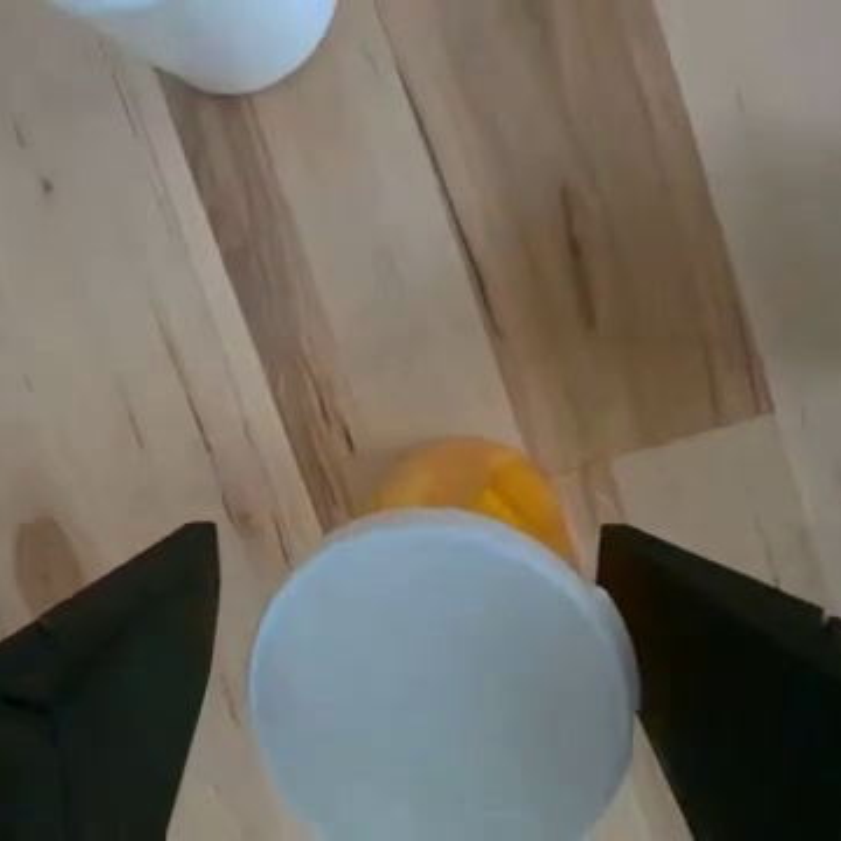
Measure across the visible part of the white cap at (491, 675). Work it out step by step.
Physical size ≈ 4.1 cm
Opposite edges: (251, 675), (634, 675)
Size in the image = 634 - 251 = 383 px
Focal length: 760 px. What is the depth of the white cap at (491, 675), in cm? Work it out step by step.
Distance from the camera = focal length × physical size / size in the image = 760 × 4.1 / 383 = 8.1 cm
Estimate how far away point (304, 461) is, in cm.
15.3
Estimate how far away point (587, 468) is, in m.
0.14
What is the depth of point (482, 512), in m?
0.13
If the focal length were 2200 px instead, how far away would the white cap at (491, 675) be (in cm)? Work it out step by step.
Distance from the camera = focal length × physical size / size in the image = 2200 × 4.1 / 383 = 23.6 cm
